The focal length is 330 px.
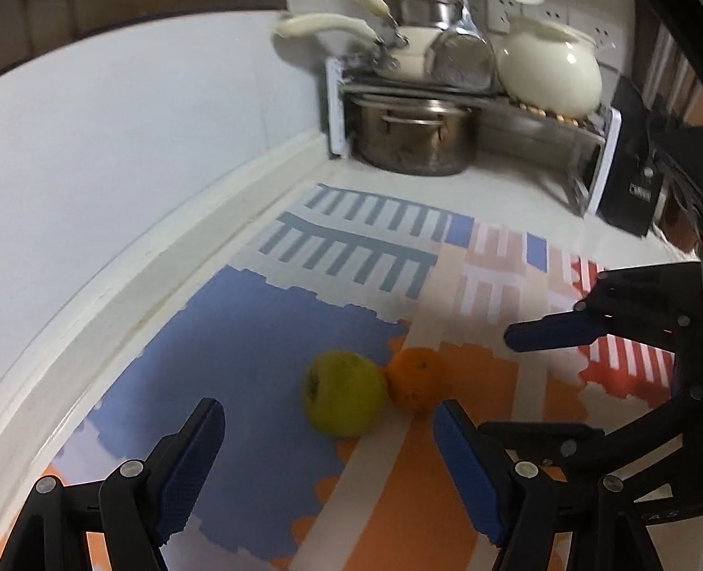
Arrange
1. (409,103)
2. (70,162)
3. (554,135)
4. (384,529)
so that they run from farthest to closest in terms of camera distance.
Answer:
(554,135), (409,103), (70,162), (384,529)

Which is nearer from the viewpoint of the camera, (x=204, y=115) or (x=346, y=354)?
(x=346, y=354)

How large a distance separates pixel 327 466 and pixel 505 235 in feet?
0.941

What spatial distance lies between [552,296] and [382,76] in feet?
1.190

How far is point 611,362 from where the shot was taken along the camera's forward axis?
0.682 ft

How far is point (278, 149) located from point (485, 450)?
1.327ft

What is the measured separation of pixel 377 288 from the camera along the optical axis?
274mm

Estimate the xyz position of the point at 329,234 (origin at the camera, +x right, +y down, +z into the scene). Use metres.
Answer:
(-0.022, -0.052, 0.333)

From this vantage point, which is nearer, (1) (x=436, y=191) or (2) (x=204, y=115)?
(2) (x=204, y=115)

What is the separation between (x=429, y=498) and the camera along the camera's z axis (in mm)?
150

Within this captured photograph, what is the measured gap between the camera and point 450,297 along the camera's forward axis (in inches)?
10.42

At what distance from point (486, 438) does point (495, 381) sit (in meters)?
0.137

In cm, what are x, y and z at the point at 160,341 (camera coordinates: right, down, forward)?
(-15.2, 4.2, 23.0)

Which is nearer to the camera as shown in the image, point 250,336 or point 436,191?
point 250,336

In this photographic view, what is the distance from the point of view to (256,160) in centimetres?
36.2

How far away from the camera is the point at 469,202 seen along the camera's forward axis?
0.390 metres

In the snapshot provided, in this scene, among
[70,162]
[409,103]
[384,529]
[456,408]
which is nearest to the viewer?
[456,408]

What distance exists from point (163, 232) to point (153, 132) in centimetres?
9.3

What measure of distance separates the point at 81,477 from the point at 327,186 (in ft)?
1.301

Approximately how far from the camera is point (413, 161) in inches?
16.88

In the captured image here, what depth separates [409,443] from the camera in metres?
0.175

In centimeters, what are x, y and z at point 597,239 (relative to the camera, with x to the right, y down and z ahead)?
(32.2, -6.8, 34.3)

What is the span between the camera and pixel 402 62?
1.196 ft
